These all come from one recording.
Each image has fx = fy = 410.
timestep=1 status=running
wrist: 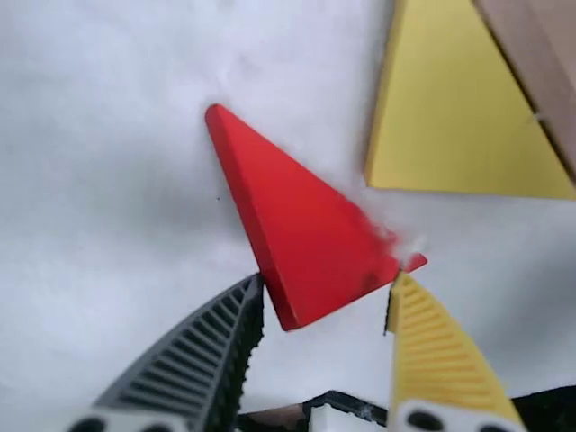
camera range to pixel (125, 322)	17.8 cm.
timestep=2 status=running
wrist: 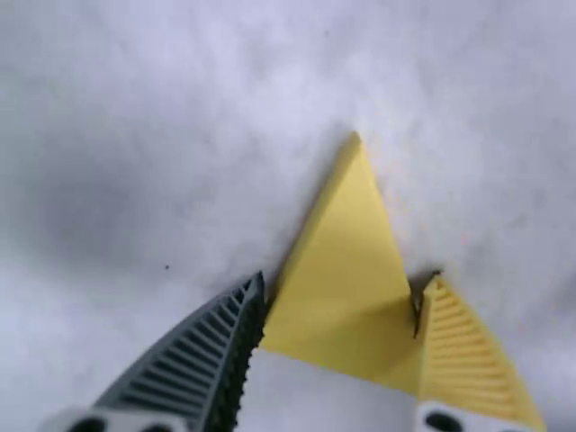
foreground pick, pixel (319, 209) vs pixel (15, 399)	Pixel (319, 209).
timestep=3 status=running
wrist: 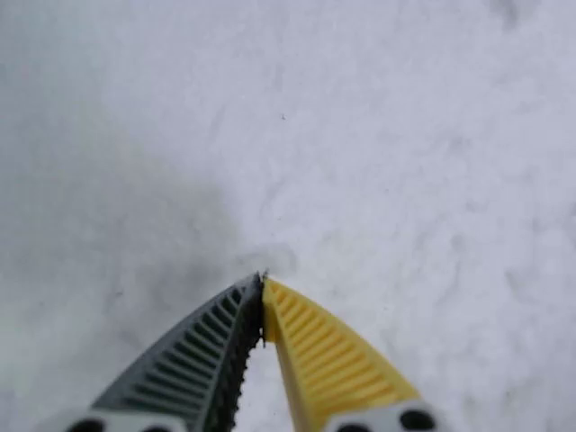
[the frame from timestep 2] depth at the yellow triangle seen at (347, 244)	10.5 cm.
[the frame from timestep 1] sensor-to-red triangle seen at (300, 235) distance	12.0 cm.
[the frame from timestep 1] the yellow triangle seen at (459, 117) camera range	11.9 cm.
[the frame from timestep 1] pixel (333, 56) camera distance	11.5 cm.
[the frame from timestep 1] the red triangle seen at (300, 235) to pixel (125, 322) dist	10.2 cm.
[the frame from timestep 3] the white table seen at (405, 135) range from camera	15.1 cm.
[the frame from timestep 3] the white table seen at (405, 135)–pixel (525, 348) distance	9.3 cm.
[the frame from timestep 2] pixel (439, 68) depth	9.1 cm.
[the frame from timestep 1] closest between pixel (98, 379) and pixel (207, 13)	Pixel (207, 13).
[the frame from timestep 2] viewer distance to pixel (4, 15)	8.9 cm.
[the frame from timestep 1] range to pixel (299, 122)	12.5 cm.
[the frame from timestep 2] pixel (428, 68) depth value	9.1 cm.
